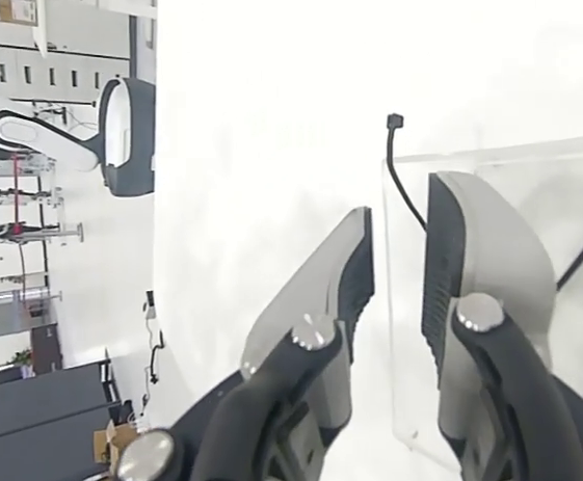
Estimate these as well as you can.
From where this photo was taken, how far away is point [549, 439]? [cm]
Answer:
6.2 centimeters
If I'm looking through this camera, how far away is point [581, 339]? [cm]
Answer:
12.9 centimeters
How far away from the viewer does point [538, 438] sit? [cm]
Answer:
6.2 centimeters
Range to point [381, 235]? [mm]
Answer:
213 millimeters
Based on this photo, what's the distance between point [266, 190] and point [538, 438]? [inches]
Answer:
10.5 inches
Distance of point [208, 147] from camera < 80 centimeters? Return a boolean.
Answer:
true
